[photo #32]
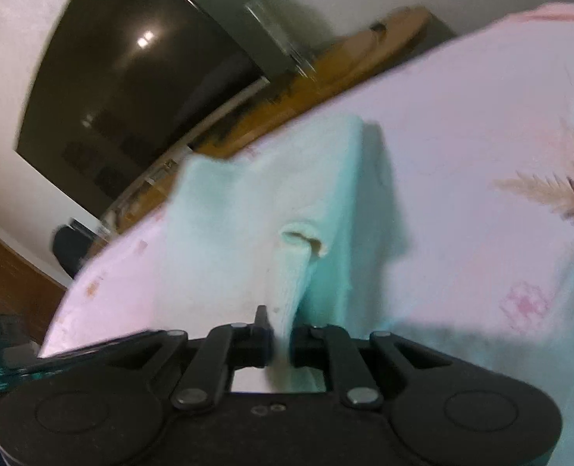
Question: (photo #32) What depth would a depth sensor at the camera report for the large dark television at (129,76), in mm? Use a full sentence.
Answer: The distance from the camera to the large dark television at (129,76) is 741 mm.

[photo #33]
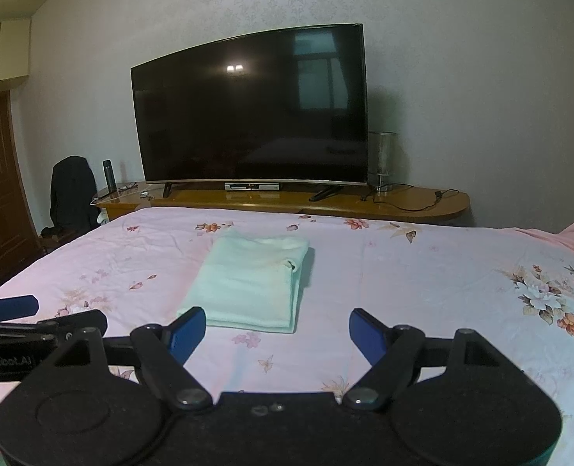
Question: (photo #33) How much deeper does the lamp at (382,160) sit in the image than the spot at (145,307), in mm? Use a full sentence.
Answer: Seen from the camera, the lamp at (382,160) lies further off than the spot at (145,307) by about 780 mm.

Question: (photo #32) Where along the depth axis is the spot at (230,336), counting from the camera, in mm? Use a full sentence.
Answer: The camera sees the spot at (230,336) at a depth of 89 mm.

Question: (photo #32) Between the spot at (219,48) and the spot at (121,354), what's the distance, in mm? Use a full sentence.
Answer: Taking depth into account, the spot at (219,48) and the spot at (121,354) are 831 mm apart.

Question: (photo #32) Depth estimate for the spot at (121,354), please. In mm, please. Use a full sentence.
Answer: Looking through the camera, the spot at (121,354) is about 70 mm away.

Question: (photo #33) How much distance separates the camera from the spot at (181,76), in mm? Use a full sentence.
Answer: The depth of the spot at (181,76) is 1177 mm.

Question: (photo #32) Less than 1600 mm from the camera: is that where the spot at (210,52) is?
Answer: yes

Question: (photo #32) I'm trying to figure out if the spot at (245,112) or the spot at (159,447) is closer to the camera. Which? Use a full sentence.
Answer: In the comparison between the spot at (245,112) and the spot at (159,447), the closer to the camera is the spot at (159,447).

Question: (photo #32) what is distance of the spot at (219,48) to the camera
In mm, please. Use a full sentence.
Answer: As far as I can tell, the spot at (219,48) is 680 mm from the camera.

